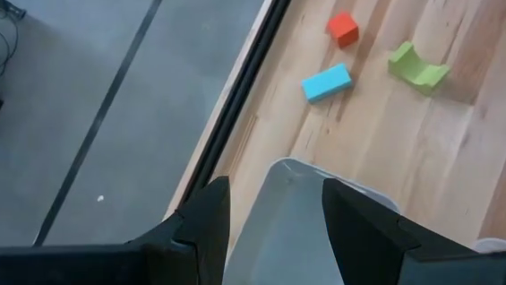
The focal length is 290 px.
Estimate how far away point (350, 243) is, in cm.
8.4
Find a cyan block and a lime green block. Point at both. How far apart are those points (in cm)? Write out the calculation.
Cyan block: at (330, 82), depth: about 38.0 cm
Lime green block: at (421, 73), depth: about 34.7 cm
Offset in the image plane: about 10.2 cm
Depth offset = 38.0 - 34.7 = 3.3 cm
Straight-line distance = sqrt(offset in the image plane^2 + depth offset^2) = sqrt(10.2^2 + 3.3^2) = 10.7 cm
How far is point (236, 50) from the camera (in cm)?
151.4
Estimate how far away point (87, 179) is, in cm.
167.3
